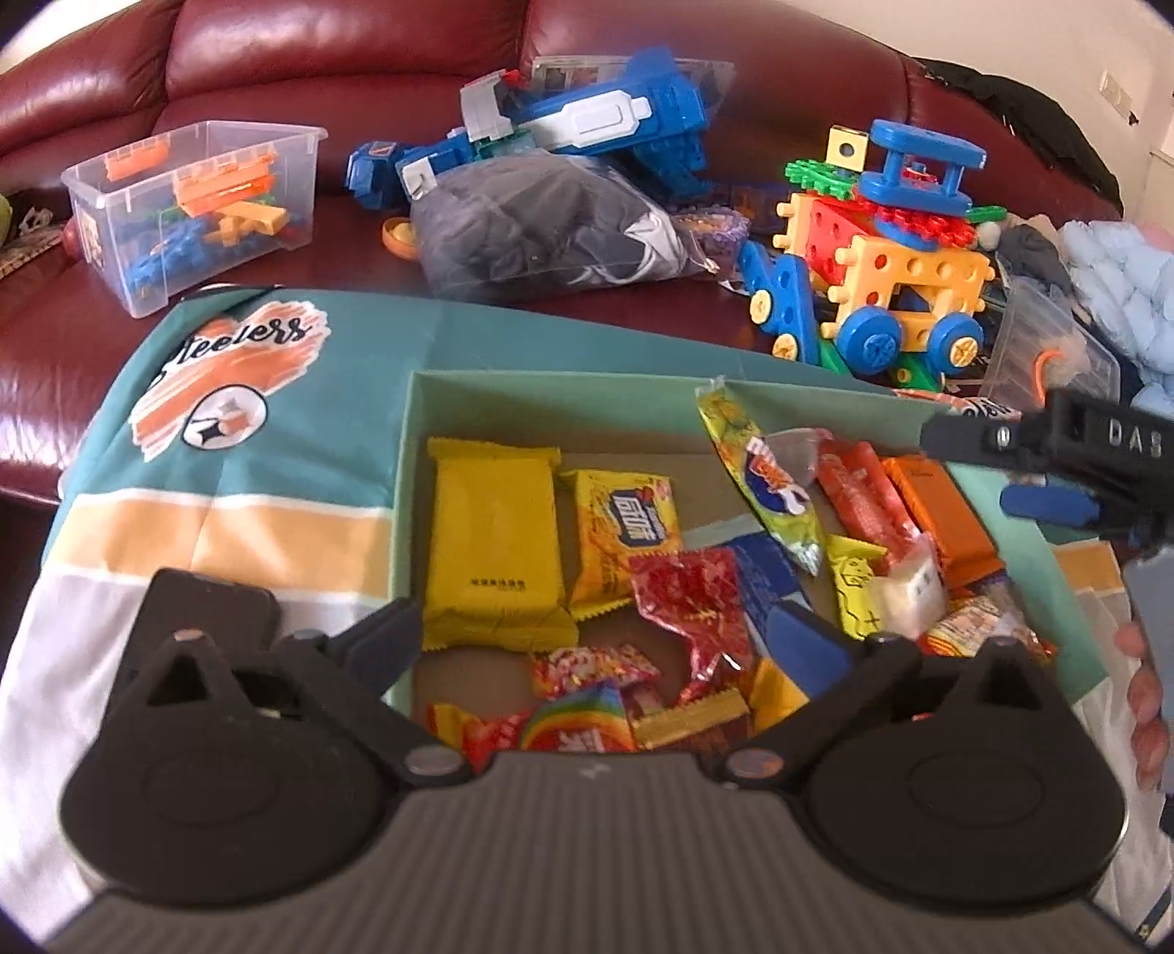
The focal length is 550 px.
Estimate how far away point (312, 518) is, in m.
0.25
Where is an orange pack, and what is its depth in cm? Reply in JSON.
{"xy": [939, 508], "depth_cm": 31.3}
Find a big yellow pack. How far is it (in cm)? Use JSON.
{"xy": [495, 571], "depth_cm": 23.0}
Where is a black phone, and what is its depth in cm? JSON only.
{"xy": [238, 614], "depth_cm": 20.3}
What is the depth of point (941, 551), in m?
0.29
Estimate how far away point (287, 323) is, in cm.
35.0
